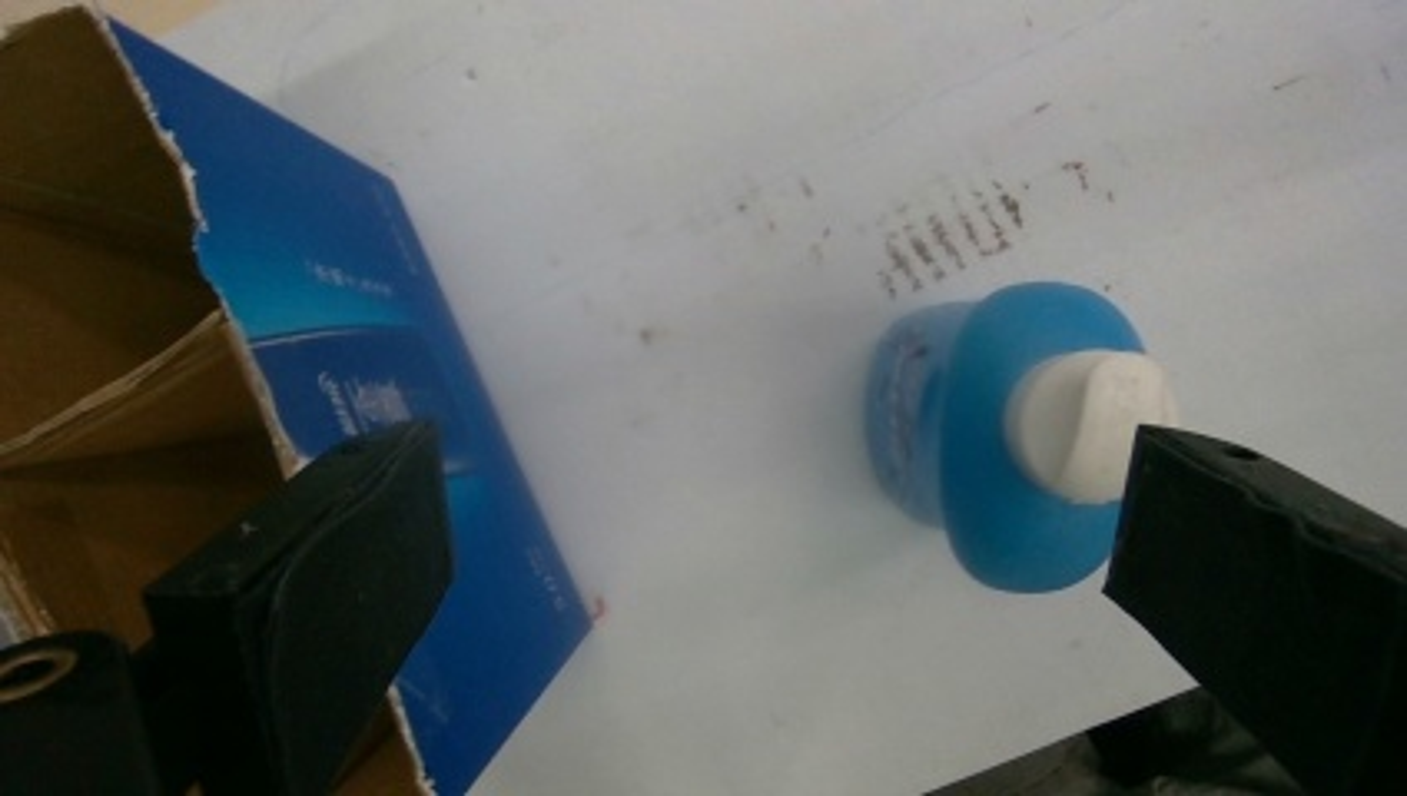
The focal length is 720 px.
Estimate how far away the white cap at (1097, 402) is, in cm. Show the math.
Real size ~ 3.4 cm
Edges: (1036, 483), (1137, 351)
Size in pixels = sqrt((1137 - 1036)**2 + (483 - 351)**2) = 166 px
Depth = focal length * real size / size in pixels = 720 * 3.4 / 166 = 14.7 cm
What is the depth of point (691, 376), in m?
0.348
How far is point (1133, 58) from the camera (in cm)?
32.5
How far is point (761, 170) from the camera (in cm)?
34.2
